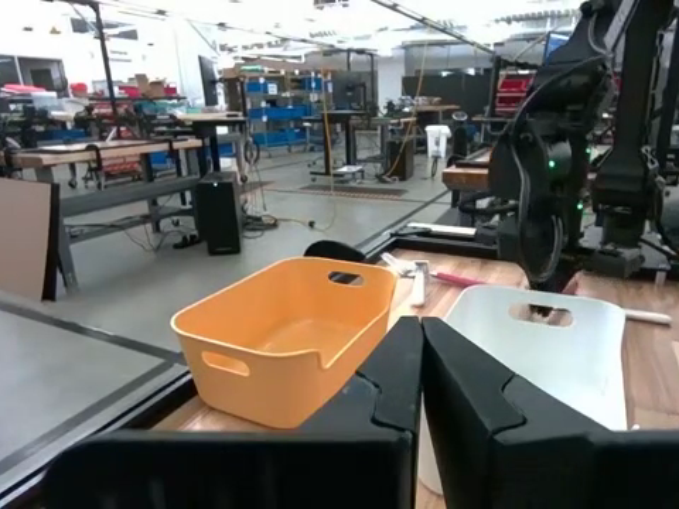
For alignment with the orange bin at (280, 334), what lateral step should the arm take? Use m.
left by 0.124
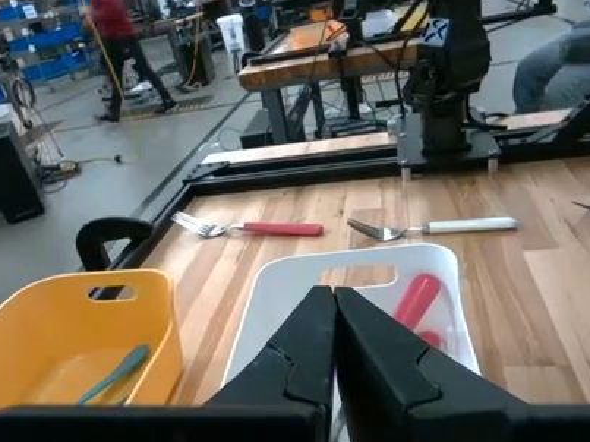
For alignment with the orange bin at (53, 340), what lateral step should the arm take? Use m.
left by 0.216
